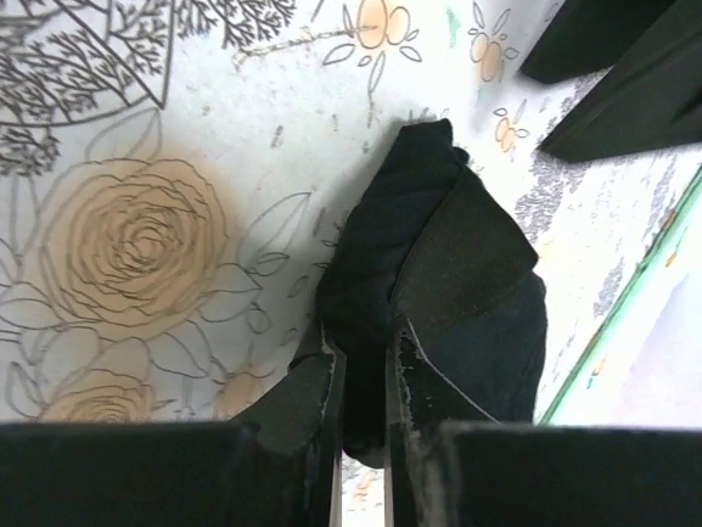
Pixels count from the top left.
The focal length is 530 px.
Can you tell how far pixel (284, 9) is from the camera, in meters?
approx. 0.112 meters
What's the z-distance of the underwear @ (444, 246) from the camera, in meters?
approx. 0.154 meters
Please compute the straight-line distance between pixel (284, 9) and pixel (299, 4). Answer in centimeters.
approx. 0.5 centimeters
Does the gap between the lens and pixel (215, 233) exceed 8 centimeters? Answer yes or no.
yes
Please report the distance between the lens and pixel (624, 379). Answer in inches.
approx. 23.3 inches
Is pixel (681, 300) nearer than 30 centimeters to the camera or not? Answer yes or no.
no
